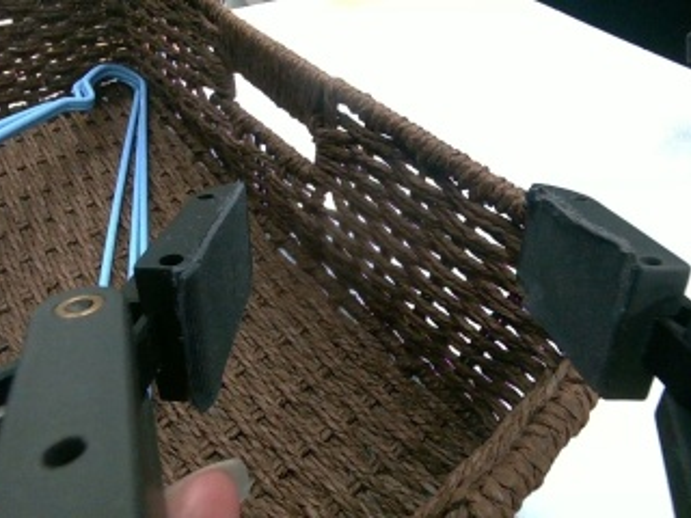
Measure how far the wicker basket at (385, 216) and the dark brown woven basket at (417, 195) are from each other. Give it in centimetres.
2.3 cm

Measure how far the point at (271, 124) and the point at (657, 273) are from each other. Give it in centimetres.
33.0 cm

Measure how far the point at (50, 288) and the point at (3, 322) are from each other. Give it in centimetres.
2.6 cm

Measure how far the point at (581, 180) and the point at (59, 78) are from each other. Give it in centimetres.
39.9 cm

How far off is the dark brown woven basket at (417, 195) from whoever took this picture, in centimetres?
Estimated at 18.5 cm.

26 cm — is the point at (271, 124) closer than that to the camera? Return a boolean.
False

